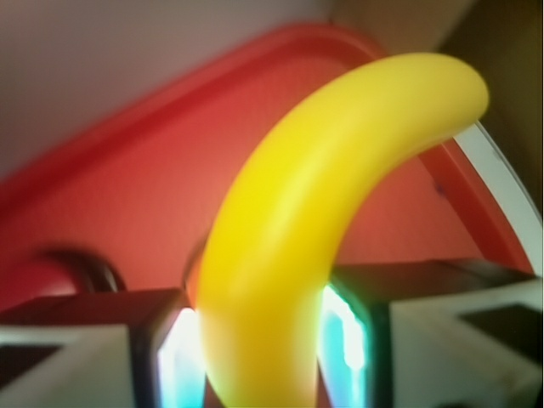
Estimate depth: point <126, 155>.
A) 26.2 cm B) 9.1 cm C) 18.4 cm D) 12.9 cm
C

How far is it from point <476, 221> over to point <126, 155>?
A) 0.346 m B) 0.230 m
B

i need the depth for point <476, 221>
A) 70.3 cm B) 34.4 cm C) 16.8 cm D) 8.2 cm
C

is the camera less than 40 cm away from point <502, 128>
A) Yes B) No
A

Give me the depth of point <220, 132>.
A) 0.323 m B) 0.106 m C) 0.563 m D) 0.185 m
D

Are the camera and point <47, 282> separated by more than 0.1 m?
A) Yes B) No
A

